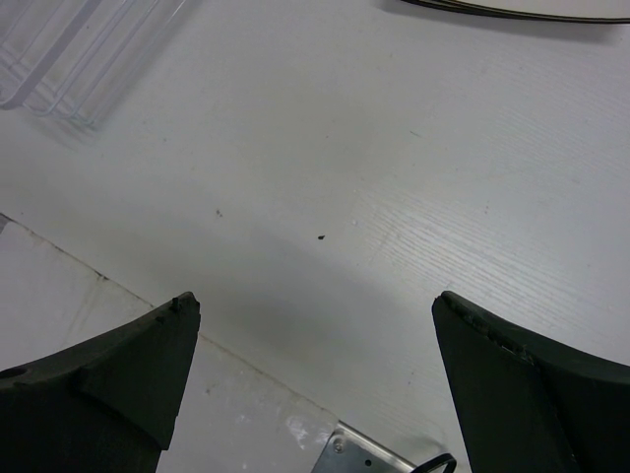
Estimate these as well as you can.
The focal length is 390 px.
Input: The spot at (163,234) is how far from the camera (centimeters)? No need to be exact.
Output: 39 centimeters.
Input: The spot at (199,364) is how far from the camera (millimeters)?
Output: 376 millimeters.
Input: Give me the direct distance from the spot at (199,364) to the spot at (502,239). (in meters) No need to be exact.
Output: 0.31 meters.
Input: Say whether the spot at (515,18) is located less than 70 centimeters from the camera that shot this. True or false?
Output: True.
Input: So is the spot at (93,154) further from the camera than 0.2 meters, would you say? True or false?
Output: True.
